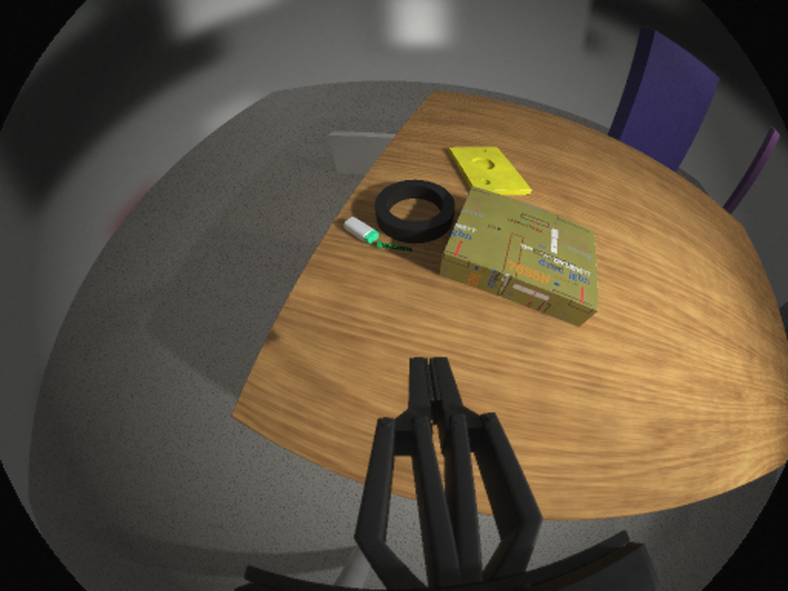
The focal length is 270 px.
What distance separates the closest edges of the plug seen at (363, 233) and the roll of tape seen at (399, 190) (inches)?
0.4
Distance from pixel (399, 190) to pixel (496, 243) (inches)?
6.5
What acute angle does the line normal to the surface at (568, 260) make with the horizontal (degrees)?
90
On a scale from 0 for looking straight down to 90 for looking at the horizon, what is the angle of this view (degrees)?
31
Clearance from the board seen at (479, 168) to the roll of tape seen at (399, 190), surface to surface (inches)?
2.0
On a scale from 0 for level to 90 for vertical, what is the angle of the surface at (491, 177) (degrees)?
3
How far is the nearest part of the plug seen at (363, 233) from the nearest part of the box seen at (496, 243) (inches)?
3.7
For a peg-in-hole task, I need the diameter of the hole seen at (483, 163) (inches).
1.7
